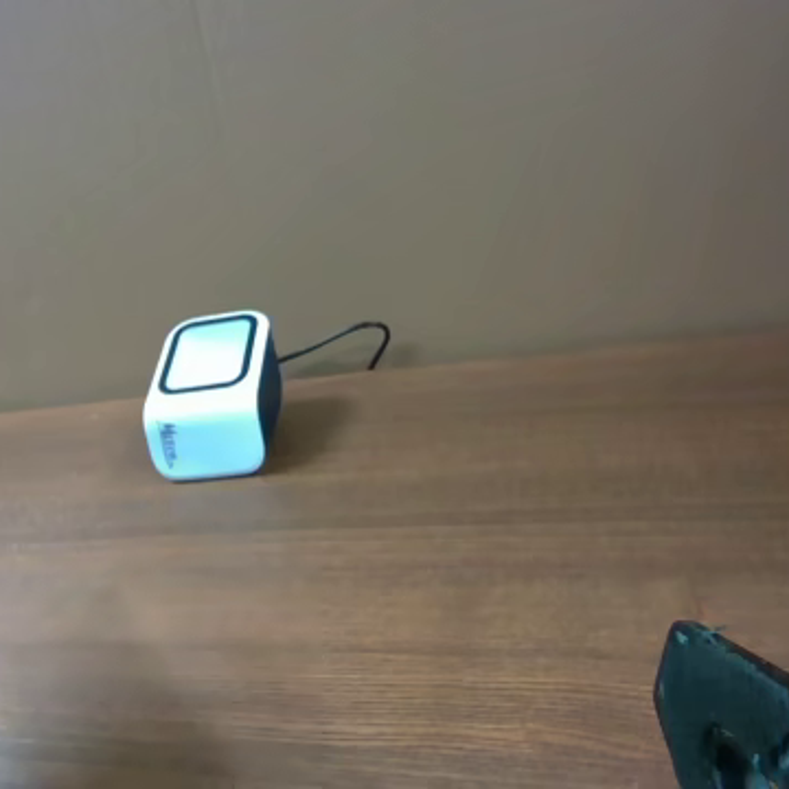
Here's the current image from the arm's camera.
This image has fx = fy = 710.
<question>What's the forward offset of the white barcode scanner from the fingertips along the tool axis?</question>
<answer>40.9 centimeters</answer>
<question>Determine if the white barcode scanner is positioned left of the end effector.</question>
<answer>yes</answer>
